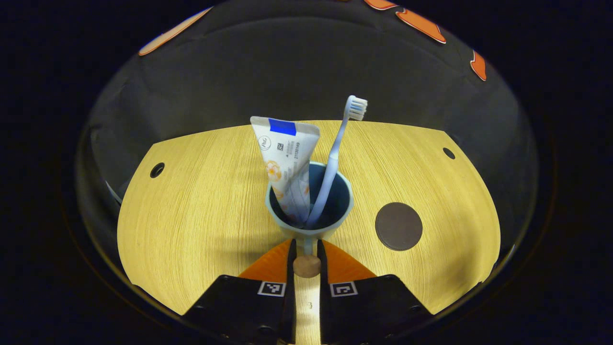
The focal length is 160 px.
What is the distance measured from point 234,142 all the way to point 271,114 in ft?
0.403

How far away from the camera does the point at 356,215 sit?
220mm

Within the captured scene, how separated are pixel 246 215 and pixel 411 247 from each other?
0.888 feet

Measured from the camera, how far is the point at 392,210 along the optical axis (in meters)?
0.222

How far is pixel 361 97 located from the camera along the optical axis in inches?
12.81

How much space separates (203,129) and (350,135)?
0.415 metres

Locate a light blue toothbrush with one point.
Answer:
(334, 155)

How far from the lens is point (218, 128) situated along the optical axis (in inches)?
14.56

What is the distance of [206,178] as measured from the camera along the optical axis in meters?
0.257

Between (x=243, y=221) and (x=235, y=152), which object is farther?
(x=235, y=152)

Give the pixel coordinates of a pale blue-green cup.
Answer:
(308, 218)

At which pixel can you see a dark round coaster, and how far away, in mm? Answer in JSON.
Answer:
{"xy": [398, 226], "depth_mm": 202}

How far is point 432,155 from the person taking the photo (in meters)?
0.320

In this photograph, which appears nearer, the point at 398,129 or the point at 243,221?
the point at 243,221

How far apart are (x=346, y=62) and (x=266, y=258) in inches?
15.40

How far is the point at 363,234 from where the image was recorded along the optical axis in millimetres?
199

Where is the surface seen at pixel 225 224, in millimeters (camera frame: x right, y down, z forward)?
(-125, 87, 203)

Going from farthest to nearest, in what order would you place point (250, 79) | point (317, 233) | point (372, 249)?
point (250, 79) > point (372, 249) > point (317, 233)

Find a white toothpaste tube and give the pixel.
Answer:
(287, 158)

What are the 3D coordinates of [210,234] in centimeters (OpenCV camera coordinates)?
(-15.1, 10.6, 18.9)

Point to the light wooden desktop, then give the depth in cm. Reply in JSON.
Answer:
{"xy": [201, 211], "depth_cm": 21.1}

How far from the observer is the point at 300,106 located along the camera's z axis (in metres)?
0.345
